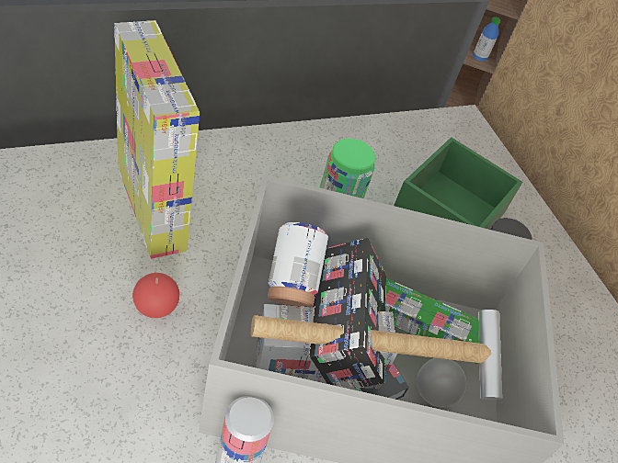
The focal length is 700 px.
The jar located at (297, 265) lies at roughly 86.1 cm from the camera.
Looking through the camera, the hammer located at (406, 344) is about 84.1 cm away.
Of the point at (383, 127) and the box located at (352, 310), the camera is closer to the box located at (352, 310).
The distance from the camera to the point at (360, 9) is 127.1 cm.
